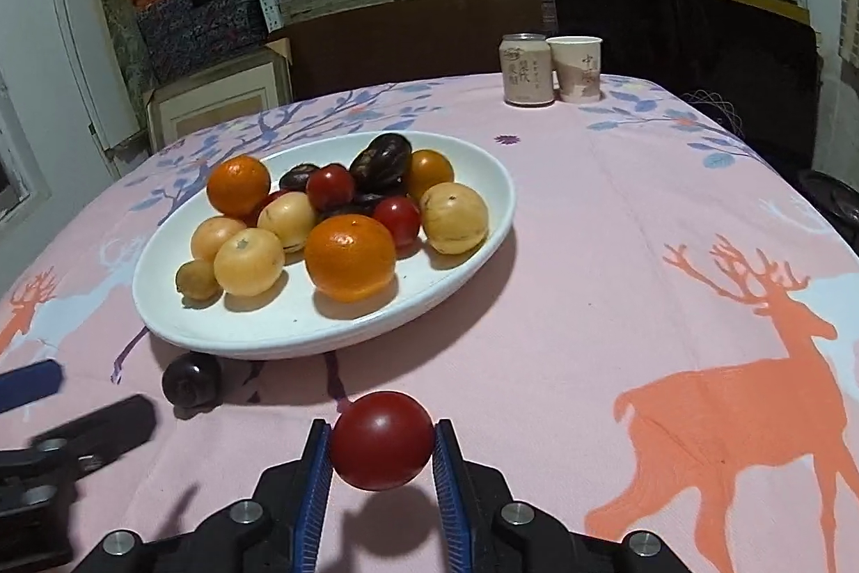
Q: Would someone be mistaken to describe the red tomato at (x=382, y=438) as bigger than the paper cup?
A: yes
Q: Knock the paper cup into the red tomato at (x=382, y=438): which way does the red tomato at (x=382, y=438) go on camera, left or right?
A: left
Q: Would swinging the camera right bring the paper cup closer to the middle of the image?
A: yes
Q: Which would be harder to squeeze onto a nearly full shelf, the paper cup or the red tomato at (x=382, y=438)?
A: the paper cup
